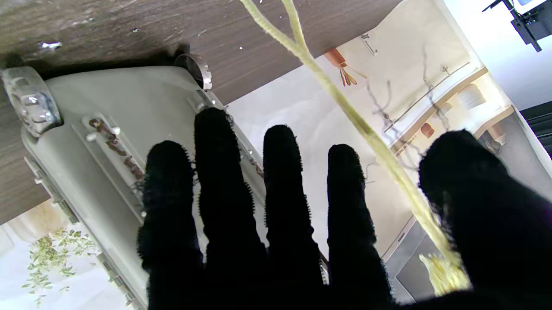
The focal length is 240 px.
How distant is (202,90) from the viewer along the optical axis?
0.973 ft

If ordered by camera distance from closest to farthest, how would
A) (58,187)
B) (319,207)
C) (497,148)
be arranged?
(58,187) → (319,207) → (497,148)

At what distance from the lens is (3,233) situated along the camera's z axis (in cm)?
41.2

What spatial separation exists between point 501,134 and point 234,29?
101.6cm

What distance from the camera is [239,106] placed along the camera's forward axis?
59.1 centimetres

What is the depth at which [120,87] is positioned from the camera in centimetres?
23.3

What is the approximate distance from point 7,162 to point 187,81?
238mm

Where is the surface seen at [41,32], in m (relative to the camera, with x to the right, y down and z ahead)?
(-0.166, -0.090, 0.164)

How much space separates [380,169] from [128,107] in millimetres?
613

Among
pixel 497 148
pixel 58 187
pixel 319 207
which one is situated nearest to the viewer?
pixel 58 187

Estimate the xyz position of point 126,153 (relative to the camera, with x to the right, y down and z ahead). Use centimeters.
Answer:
(-13.4, -0.5, 21.2)

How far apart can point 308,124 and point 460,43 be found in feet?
2.184

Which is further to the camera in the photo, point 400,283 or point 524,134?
point 524,134

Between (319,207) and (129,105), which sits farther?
(319,207)

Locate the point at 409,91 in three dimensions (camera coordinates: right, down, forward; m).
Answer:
(0.432, -0.217, 0.747)

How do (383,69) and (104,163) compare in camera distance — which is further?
(383,69)

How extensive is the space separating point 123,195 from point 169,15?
6.87 inches

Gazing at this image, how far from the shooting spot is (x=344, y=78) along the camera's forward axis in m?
0.696

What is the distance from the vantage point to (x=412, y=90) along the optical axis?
750mm

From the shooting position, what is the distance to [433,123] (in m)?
0.747

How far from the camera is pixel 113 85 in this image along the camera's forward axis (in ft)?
0.751

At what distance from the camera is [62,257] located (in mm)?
429

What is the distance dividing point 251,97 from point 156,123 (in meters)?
0.391
